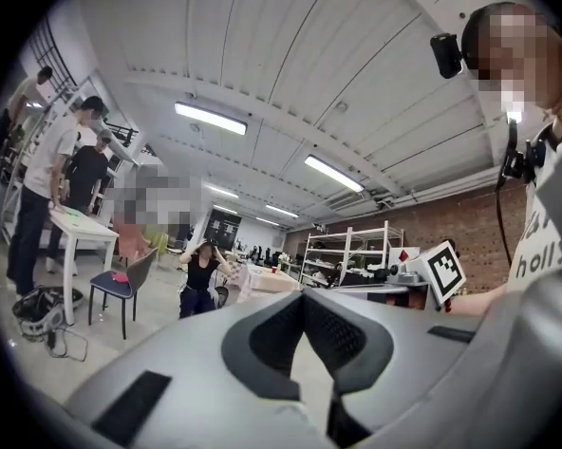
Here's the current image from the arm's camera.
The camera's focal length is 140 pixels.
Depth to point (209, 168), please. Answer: 12.3 feet
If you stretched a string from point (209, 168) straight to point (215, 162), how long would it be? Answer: 1.6 feet
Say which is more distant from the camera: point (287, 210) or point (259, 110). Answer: point (287, 210)
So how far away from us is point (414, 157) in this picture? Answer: 4.9 feet
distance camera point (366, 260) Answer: 9.6 feet
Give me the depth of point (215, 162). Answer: 11.1 feet
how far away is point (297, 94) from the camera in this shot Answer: 4.4 feet
